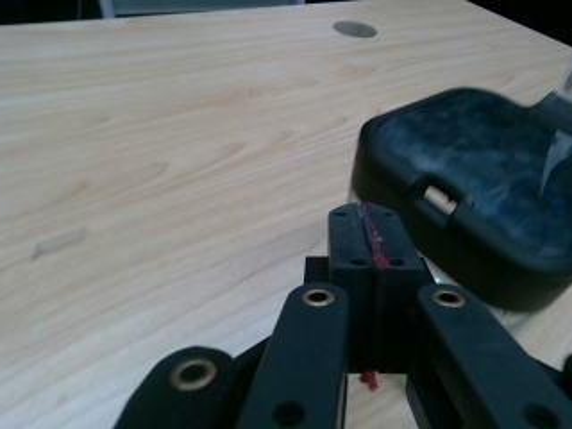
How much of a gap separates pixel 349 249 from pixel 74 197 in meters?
0.18

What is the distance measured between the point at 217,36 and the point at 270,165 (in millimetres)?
199

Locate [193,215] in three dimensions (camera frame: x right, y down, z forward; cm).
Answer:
(-4.8, 0.0, 20.9)

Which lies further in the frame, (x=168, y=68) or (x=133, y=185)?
(x=168, y=68)

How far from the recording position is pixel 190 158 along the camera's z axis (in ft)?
0.79

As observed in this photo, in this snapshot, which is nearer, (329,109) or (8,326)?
(8,326)

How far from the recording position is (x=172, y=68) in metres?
0.32

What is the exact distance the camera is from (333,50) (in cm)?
37.4

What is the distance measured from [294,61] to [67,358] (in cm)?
28.9

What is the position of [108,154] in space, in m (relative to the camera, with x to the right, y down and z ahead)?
(-0.104, -0.035, 0.240)

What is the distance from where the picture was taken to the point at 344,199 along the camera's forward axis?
22.4 centimetres

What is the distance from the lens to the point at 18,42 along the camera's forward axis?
0.33 metres

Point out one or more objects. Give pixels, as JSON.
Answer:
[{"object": "dark lid", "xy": [503, 183]}]

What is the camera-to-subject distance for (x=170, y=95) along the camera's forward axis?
0.962 ft

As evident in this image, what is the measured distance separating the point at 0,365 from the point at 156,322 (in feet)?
0.17

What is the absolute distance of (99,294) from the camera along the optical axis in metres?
0.17

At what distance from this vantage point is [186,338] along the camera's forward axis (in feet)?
0.53

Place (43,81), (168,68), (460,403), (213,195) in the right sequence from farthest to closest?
(168,68) → (43,81) → (213,195) → (460,403)
